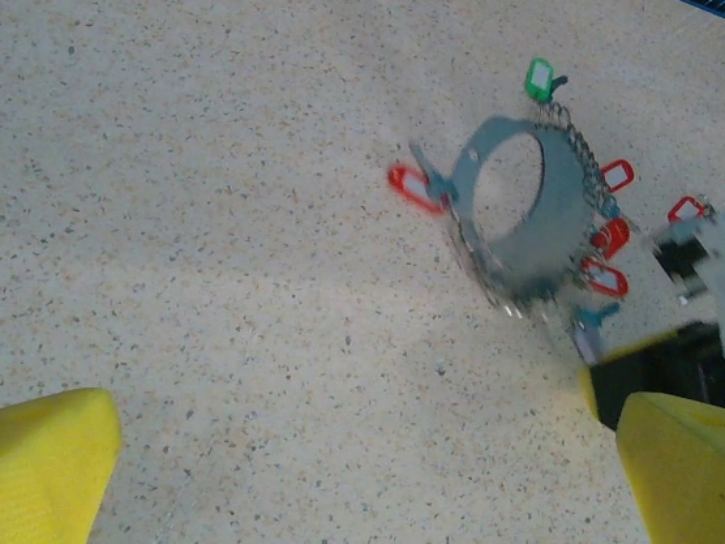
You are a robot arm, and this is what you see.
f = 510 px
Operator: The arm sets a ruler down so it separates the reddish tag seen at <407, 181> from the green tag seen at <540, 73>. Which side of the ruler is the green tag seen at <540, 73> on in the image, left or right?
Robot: Right
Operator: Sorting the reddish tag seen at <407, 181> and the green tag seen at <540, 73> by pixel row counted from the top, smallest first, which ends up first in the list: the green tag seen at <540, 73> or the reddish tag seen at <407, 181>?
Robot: The green tag
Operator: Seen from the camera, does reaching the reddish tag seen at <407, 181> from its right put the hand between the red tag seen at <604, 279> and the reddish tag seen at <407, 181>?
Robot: Yes
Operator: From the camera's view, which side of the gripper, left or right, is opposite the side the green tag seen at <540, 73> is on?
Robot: Left
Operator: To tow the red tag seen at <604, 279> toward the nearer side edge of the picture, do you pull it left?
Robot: No
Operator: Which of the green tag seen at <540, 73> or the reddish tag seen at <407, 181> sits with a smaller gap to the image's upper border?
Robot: The green tag
